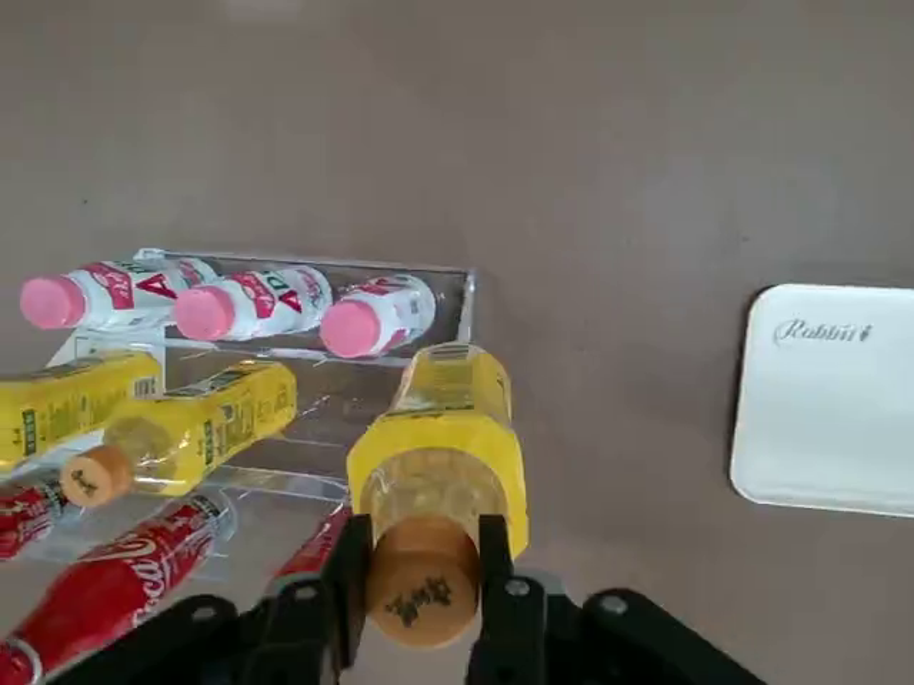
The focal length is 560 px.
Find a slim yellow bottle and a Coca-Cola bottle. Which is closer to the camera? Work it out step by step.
Slim yellow bottle: at (160, 448), depth ~ 33.4 cm
Coca-Cola bottle: at (33, 503), depth ~ 40.1 cm
Compare the depths: 33.4 < 40.1
Closer: slim yellow bottle
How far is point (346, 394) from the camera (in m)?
0.589
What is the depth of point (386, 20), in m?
0.544
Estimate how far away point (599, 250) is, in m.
0.548
